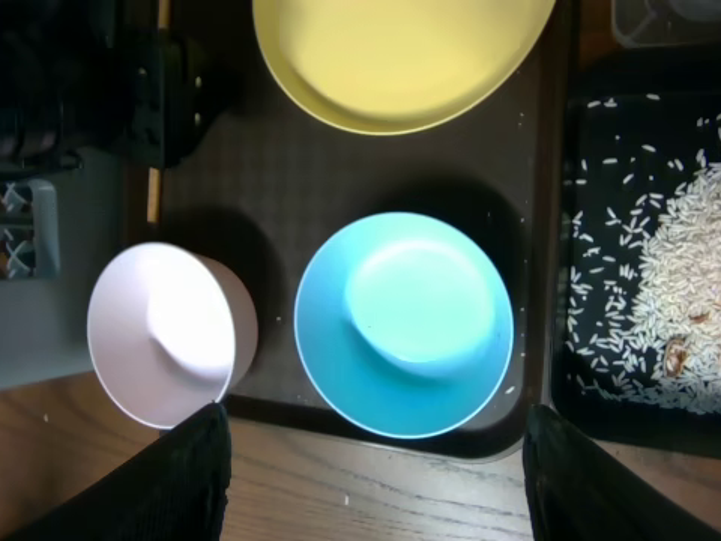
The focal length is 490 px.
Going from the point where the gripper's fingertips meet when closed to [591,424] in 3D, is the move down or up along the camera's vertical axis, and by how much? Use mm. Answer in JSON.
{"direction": "down", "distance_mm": 50}

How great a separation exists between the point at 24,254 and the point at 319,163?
20.1 cm

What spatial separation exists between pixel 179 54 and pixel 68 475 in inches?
14.63

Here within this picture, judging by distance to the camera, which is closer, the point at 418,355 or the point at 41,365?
the point at 418,355

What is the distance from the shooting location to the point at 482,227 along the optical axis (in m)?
0.28

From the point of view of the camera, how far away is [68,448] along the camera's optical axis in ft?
1.38

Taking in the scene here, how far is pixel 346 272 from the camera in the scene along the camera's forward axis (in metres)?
0.30

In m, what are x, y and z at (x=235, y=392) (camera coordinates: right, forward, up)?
(-0.090, 0.352, -0.088)

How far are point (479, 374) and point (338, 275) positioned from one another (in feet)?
0.33

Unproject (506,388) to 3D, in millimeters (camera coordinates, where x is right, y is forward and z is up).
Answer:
(86, 284, -69)

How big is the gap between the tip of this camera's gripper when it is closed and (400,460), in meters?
0.24

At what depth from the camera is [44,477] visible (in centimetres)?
43.2

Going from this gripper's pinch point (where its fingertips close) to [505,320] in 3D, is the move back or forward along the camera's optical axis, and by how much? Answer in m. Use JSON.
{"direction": "forward", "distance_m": 0.164}

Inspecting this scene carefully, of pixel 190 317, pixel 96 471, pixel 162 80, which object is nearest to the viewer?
pixel 162 80

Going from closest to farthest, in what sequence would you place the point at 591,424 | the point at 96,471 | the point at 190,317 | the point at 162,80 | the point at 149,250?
1. the point at 162,80
2. the point at 591,424
3. the point at 149,250
4. the point at 190,317
5. the point at 96,471

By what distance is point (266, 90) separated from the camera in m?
0.33

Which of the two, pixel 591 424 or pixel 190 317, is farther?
pixel 190 317

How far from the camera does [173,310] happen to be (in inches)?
14.31

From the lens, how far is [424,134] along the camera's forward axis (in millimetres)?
294

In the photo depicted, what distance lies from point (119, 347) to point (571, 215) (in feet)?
1.02

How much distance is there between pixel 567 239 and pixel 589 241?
1.2 centimetres

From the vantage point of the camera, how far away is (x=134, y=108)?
0.829ft

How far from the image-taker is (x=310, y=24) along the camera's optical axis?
1.018 feet

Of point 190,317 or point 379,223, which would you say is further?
point 190,317

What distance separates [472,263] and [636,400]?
11.6cm

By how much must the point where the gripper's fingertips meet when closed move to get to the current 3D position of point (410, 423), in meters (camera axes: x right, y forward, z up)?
(0.026, 0.176, -0.050)

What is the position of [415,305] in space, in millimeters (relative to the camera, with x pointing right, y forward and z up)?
(33, 296, -21)
